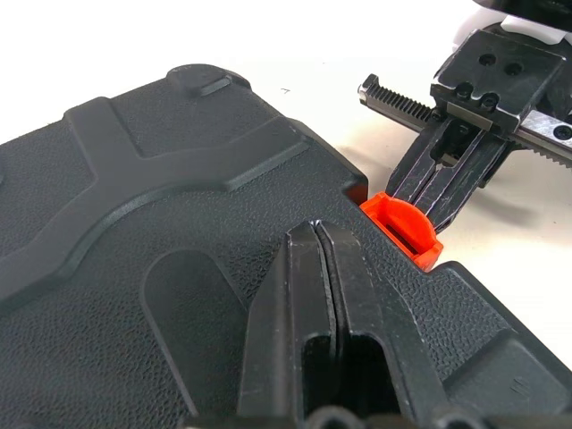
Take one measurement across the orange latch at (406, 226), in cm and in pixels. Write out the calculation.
Physical size ≈ 2.7 cm
Edge pixels: (375, 195), (438, 257)
Size in the image = √((438 − 375)² + (257 − 195)²) = 88 px
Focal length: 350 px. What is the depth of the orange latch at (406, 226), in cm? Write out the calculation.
Depth = focal length × physical size ÷ size in the image = 350 × 2.7 ÷ 88 = 10.7 cm
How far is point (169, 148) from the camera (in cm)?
13.2
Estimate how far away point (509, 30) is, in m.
0.135
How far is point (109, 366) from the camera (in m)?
0.088
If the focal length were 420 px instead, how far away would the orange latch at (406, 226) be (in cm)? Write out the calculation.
Depth = focal length × physical size ÷ size in the image = 420 × 2.7 ÷ 88 = 12.9 cm
